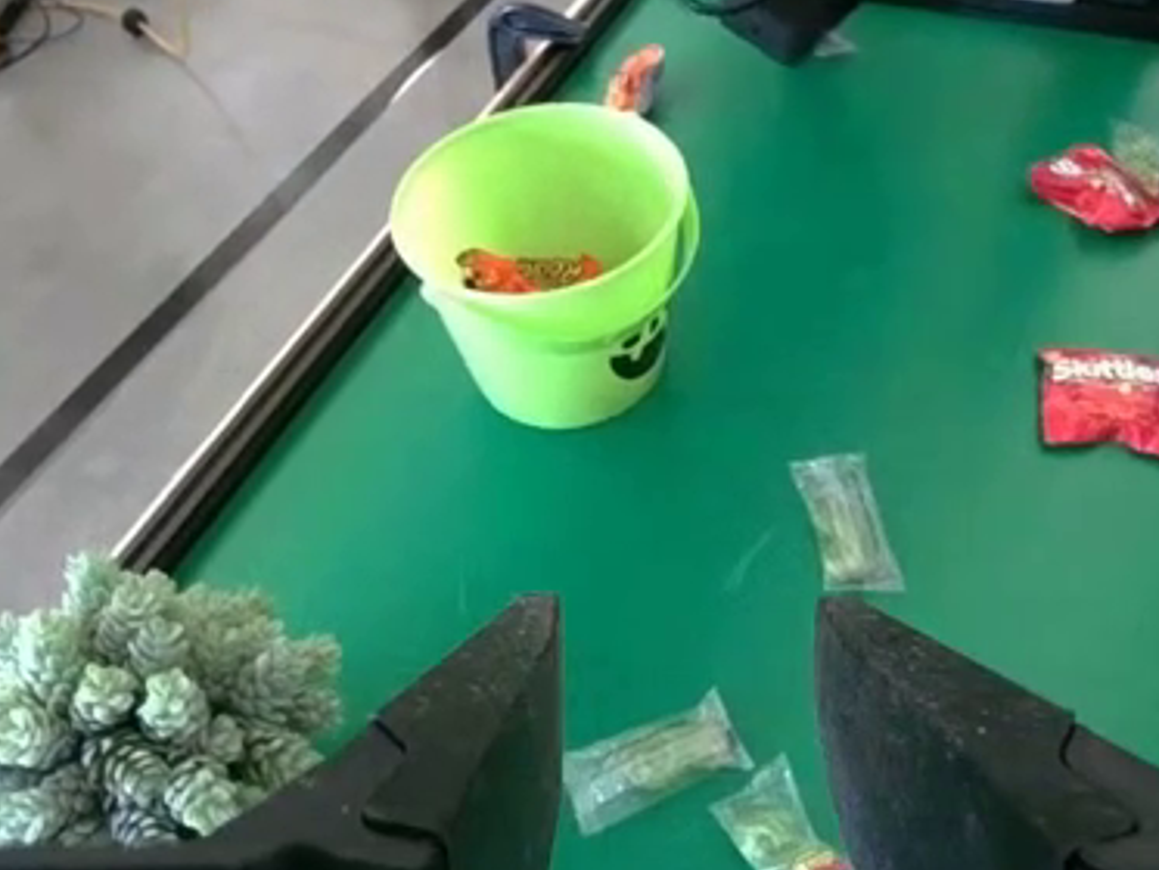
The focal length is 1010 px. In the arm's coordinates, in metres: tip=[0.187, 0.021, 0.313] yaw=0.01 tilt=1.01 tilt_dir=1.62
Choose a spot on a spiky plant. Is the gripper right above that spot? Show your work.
Spiky plant: pixel (144, 706)
Where the gripper would land: below the image
Error right in the image ≈ -0.172 m
Error up in the image ≈ 0.085 m
Image right, in the arm's axes = (cos(yaw), sin(yaw)) = (cos(0.01), sin(0.01)) = (1.000, 0.010)
Image up, in the arm's axes = (-sin(yaw), cos(yaw)) = (-0.010, 1.000)
Move = error right × image right + error up × image up = -0.172 × (1.000, 0.010) + 0.085 × (-0.010, 1.000) = (-0.173, 0.083) m
New position = tip + move = (0.187, 0.021) + (-0.173, 0.083) = (0.014, 0.104) m
Distance to move = √((-0.173)² + 0.083²) = 0.192 m
Lined up (within 0.02 m)? 0.192 ≥ 0.02, so no
